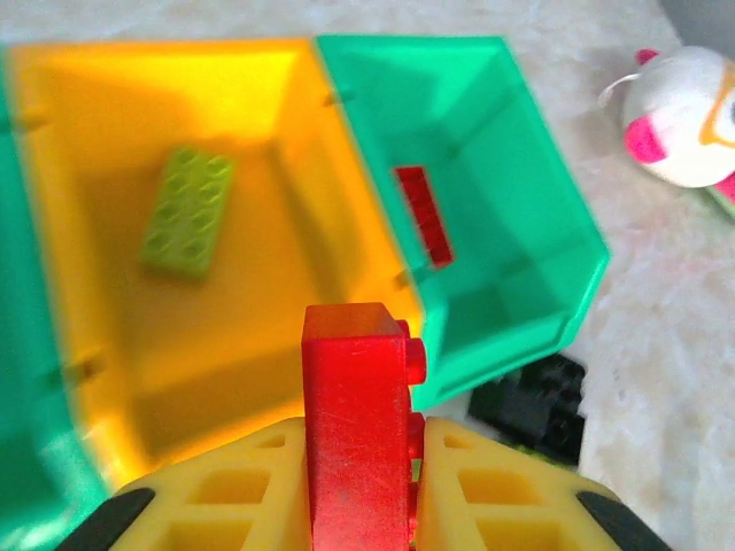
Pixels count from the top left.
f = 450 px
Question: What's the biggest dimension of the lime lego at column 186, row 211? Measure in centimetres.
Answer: 6.5 cm.

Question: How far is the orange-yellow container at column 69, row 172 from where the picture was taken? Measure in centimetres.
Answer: 15.9 cm.

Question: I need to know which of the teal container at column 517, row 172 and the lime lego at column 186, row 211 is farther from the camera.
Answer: The teal container.

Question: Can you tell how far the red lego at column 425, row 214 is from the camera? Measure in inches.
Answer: 10.6 in.

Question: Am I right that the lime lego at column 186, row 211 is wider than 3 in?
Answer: No.

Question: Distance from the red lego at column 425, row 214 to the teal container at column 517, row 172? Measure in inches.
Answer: 2.3 in.

